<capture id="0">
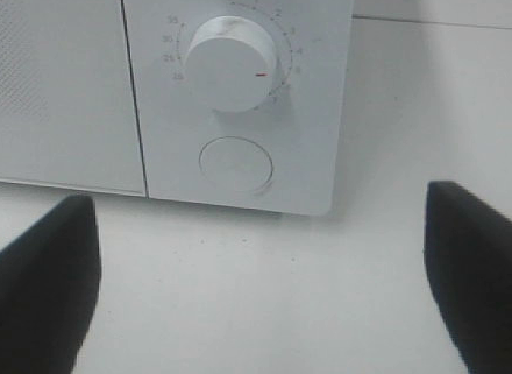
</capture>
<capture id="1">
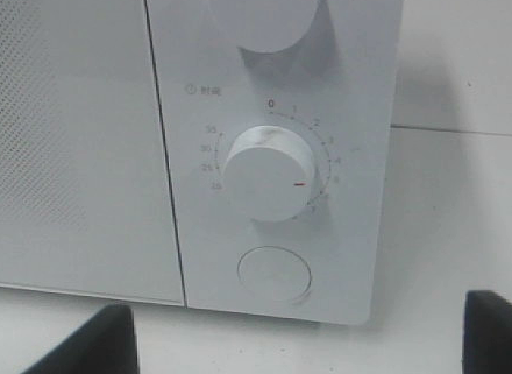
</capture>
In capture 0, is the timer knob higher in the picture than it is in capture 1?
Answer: Yes.
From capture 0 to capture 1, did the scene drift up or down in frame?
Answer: Down.
